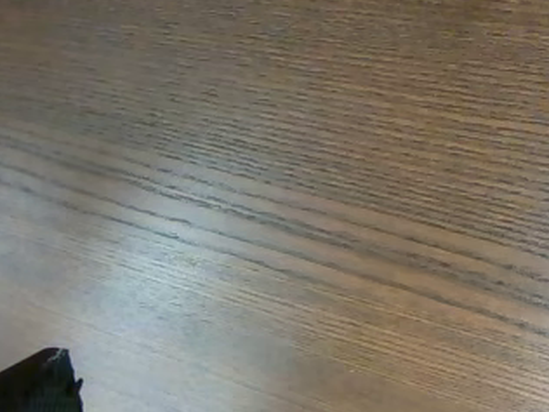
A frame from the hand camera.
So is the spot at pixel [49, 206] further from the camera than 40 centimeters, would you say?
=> nope
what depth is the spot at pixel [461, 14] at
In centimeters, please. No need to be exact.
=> 14 centimeters
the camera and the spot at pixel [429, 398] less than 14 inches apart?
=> yep
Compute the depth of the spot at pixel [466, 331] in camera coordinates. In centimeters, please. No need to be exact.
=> 19 centimeters
